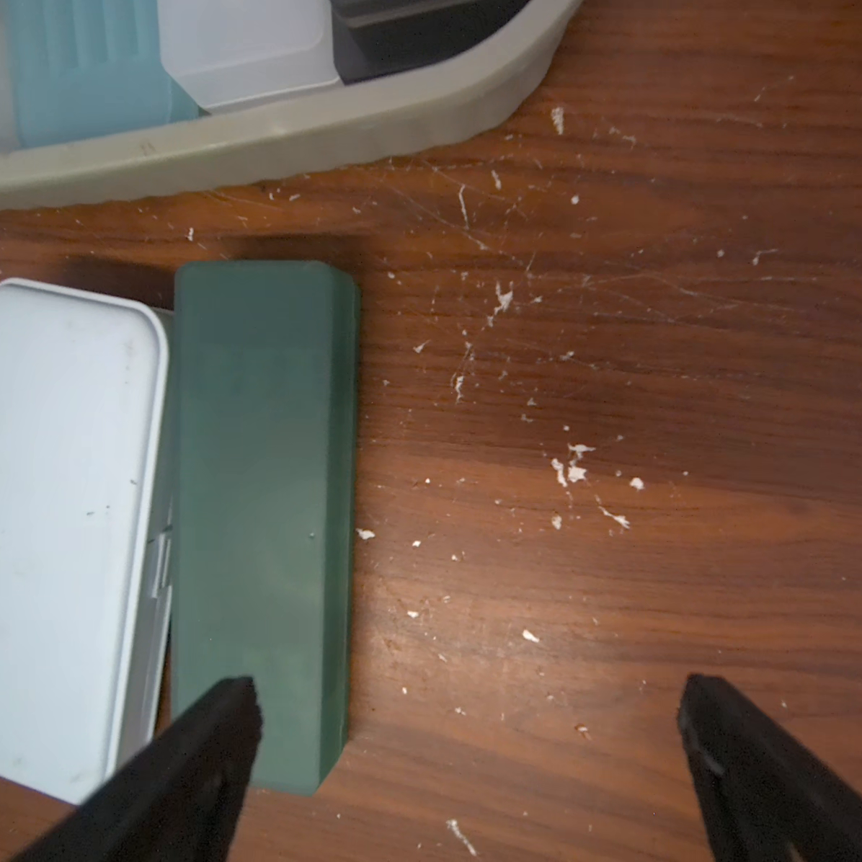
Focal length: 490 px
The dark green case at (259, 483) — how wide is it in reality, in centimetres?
Approximately 7.4 cm.
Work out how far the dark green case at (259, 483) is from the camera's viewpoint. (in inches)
The depth is 7.6 in.
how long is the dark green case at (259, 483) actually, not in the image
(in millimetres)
Best guess, 195 mm.
